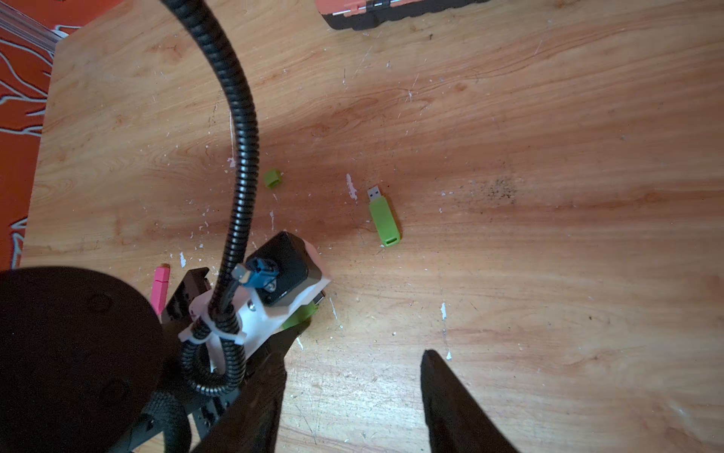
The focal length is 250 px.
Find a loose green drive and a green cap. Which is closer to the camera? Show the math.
Loose green drive: at (384, 221), depth ≈ 23.9 cm
Green cap: at (272, 178), depth ≈ 30.0 cm
Comparison: 23.9 < 30.0
Closer: loose green drive
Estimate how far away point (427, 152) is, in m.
0.24
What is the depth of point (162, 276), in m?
0.34
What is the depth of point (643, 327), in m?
0.17
